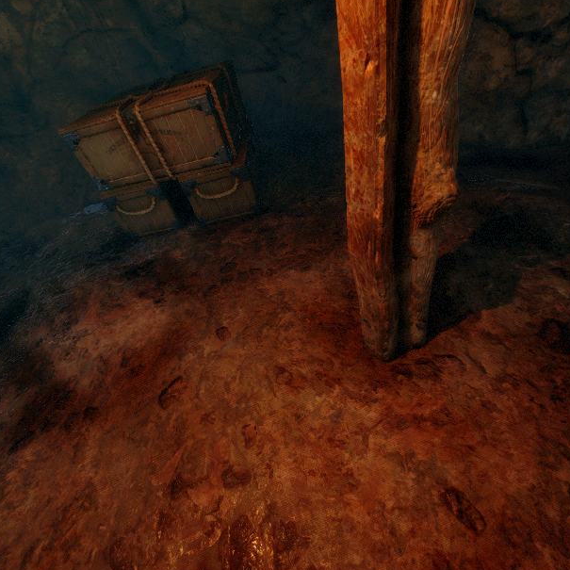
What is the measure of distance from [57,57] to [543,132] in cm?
905

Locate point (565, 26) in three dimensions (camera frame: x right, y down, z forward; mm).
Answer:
(3166, -2912, 3487)

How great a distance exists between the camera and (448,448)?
6.13 feet

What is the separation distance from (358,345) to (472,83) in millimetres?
4079

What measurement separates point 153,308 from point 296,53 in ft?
19.1

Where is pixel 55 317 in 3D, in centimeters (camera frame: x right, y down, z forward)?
(-285, 40, 368)

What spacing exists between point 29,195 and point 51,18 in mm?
3512

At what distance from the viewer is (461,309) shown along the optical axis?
2579mm

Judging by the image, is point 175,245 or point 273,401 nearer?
point 273,401

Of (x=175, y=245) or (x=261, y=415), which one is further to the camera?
(x=175, y=245)

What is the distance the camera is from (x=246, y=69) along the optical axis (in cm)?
668

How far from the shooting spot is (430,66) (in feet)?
3.76

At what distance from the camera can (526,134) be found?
4.05 meters

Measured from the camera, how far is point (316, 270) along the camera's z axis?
3.39 meters

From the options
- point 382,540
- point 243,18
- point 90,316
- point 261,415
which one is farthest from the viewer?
point 243,18

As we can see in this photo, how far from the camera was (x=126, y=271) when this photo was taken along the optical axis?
4087mm

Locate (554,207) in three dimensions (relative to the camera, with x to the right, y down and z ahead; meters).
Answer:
(2.77, -0.79, 3.16)

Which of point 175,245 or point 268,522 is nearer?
point 268,522

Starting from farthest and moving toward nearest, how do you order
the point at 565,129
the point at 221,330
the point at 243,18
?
the point at 243,18 > the point at 565,129 > the point at 221,330

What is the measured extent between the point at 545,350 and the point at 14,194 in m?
9.45

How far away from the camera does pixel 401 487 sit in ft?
5.68

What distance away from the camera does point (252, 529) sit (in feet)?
5.94

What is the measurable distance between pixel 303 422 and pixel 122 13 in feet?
26.9
